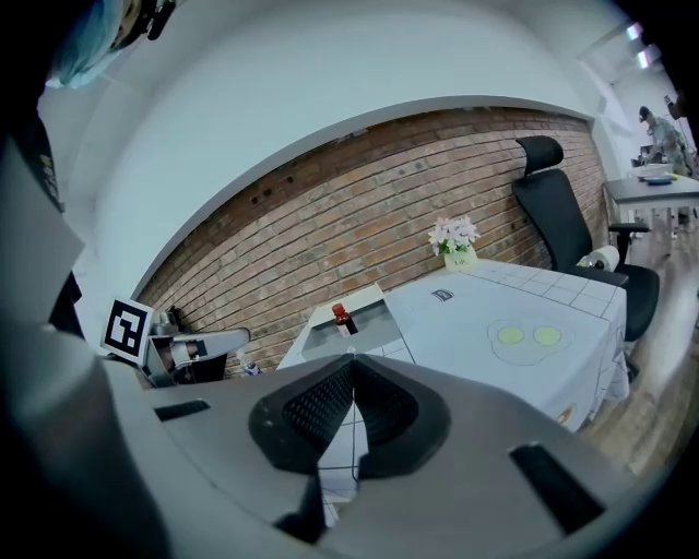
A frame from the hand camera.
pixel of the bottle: (341, 318)
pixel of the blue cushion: not in the image
